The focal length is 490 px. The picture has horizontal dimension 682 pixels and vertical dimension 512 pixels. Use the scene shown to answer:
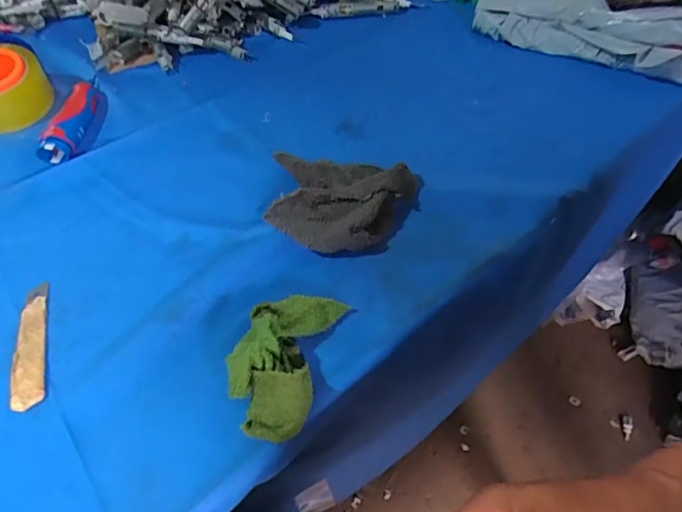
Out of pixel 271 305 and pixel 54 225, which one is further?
pixel 54 225

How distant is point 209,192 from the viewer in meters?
0.494

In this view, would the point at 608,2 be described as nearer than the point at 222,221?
No

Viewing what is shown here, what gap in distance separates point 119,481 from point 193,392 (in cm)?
7.2

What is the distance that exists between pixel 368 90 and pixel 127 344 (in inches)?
14.82

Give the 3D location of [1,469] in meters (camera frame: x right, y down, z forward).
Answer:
(-0.225, 0.141, 0.328)

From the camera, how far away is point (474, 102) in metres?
0.552

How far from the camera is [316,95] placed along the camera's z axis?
55.9 centimetres

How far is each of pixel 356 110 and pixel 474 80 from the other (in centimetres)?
14.7

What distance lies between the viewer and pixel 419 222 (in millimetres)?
454

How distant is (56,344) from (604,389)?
0.984m

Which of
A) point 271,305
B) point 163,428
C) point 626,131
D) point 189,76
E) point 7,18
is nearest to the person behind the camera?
point 163,428

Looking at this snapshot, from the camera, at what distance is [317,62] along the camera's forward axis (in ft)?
2.029

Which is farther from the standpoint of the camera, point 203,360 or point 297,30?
point 297,30

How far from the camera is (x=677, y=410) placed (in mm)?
935

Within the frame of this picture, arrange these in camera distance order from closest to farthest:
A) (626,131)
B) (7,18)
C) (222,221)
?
(222,221) < (626,131) < (7,18)

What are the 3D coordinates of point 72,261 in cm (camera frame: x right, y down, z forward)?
(-23.9, 0.5, 44.1)

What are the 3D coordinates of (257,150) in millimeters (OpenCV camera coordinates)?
(-87, -111, 518)

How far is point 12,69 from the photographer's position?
1.835 ft

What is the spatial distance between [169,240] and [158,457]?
19.4cm

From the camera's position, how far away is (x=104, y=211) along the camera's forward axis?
47.7 centimetres

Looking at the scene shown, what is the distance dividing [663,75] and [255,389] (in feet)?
1.806

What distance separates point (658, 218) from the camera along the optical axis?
40.80 inches
